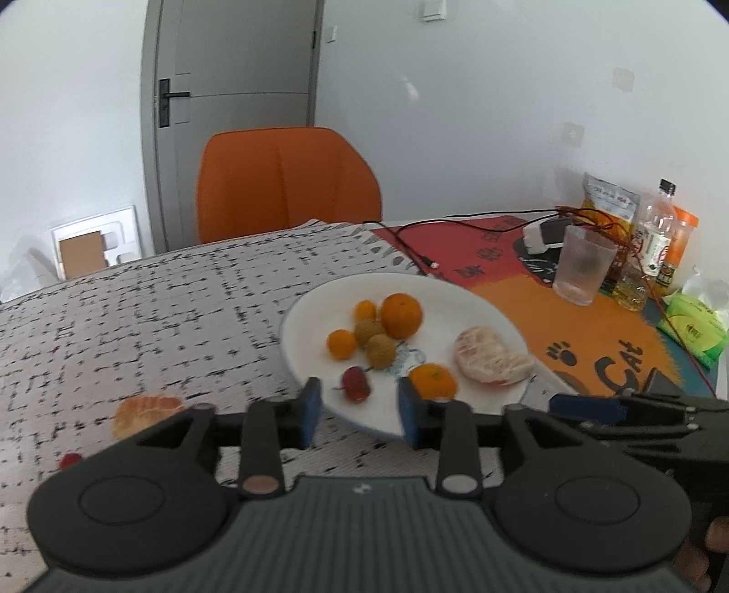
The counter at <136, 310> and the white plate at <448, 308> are 0.340 m apart.
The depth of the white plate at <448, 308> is 0.337 m.
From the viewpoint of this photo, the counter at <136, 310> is 0.320 m away.
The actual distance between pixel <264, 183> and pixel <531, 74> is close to 0.734 m.
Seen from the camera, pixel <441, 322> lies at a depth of 0.333 m.
